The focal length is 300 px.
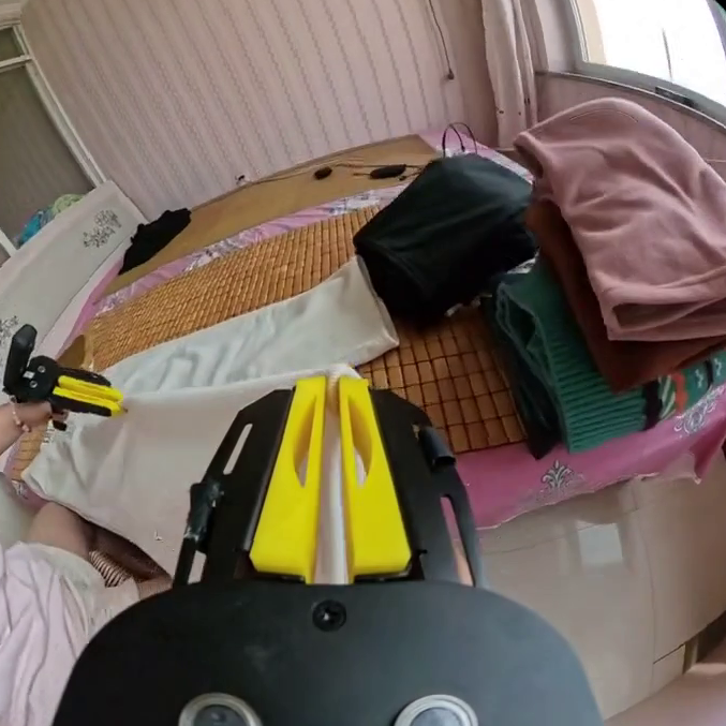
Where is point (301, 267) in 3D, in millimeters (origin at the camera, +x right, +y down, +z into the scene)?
(-164, -263, 795)

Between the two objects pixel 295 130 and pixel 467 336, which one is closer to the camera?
pixel 467 336

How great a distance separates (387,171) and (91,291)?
68.83 inches

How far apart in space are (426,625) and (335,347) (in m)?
0.50

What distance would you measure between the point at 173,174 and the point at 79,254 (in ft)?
2.81

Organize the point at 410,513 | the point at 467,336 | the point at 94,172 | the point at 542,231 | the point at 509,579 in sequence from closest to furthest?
the point at 410,513
the point at 542,231
the point at 467,336
the point at 509,579
the point at 94,172

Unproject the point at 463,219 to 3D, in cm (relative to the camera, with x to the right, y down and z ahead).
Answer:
(17.5, -24.4, 47.3)

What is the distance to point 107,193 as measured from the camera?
4.722ft

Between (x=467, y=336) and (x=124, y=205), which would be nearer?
(x=467, y=336)

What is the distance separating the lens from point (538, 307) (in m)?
0.32

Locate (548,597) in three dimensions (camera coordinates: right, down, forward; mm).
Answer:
(522, 614, 577)

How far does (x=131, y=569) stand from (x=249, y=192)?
186.0cm

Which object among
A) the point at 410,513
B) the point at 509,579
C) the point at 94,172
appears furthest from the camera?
the point at 94,172

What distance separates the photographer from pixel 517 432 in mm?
378

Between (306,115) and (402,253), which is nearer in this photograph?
(402,253)

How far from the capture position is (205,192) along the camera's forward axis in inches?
69.61

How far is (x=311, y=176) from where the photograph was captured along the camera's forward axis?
141.9cm

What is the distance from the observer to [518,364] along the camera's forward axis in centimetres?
38.0

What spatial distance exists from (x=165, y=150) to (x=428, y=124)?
174.1 cm

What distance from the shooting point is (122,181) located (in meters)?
1.54

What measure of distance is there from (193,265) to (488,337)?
3.665ft

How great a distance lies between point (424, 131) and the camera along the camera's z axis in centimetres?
160.8

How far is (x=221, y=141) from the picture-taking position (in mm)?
1529
